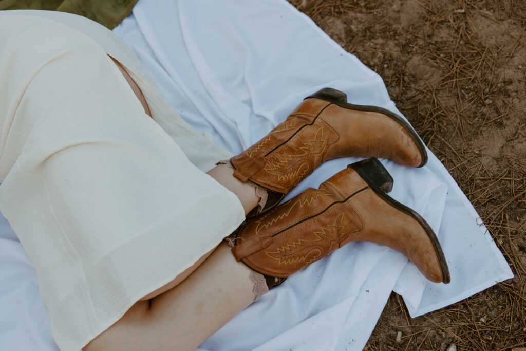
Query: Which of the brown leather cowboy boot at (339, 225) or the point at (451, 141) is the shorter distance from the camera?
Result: the brown leather cowboy boot at (339, 225)
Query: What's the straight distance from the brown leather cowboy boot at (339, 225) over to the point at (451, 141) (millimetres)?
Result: 342 millimeters
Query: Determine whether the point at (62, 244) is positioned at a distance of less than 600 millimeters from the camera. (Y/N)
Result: N
